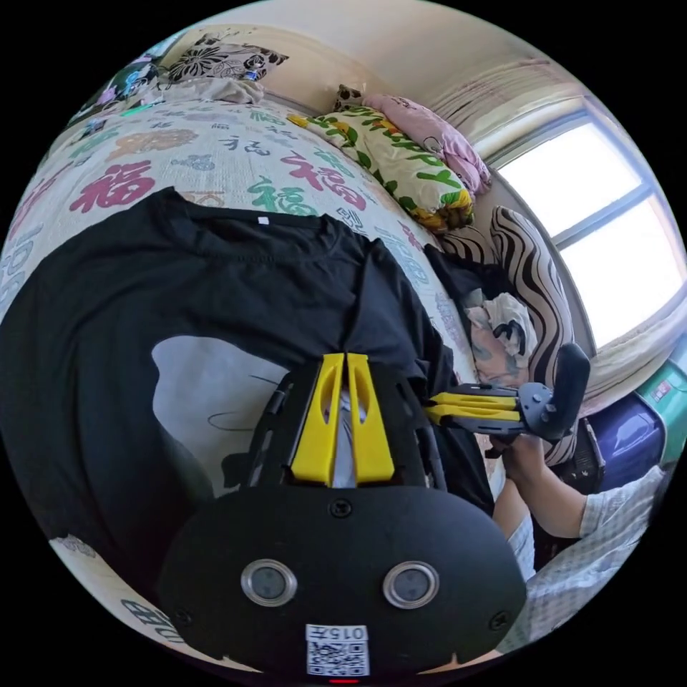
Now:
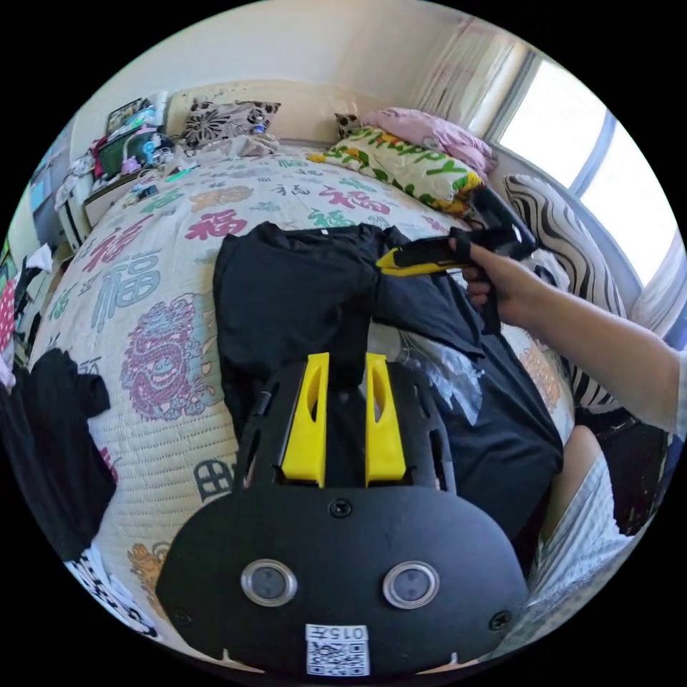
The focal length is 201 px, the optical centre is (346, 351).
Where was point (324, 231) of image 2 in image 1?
[263, 219]
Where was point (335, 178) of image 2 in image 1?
[311, 147]
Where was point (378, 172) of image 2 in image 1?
[362, 156]
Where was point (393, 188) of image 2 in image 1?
[373, 179]
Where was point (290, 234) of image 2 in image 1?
[205, 215]
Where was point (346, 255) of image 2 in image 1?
[286, 274]
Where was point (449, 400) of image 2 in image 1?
hidden
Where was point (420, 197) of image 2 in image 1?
[400, 199]
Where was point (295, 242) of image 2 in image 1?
[205, 234]
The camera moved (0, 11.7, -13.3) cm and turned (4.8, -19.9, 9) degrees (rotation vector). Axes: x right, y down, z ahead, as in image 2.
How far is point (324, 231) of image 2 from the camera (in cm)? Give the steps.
In image 1: (263, 219)
Lens distortion: too large to triangulate
Depth by eye ~ 36.9 cm
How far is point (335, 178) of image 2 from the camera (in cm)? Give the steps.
In image 1: (311, 147)
Lens distortion: too large to triangulate
Depth by eye ~ 65.4 cm
